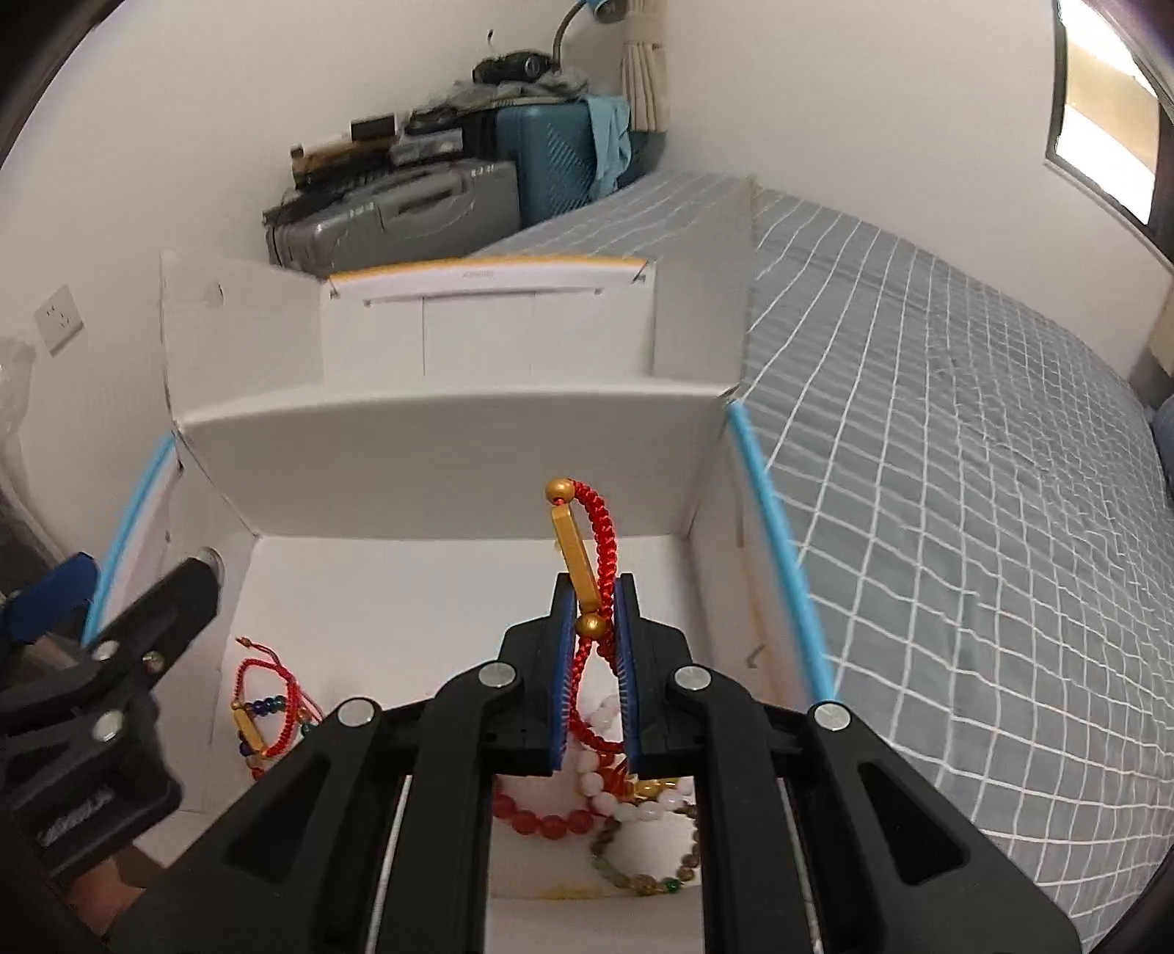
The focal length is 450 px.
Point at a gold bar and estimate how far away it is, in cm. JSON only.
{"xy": [569, 538], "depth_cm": 11.4}
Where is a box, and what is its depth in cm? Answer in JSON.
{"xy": [373, 432], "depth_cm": 21.0}
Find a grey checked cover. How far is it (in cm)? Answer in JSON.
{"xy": [968, 475], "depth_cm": 36.2}
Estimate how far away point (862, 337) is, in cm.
54.4
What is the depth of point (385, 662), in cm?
22.7
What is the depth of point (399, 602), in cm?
25.3
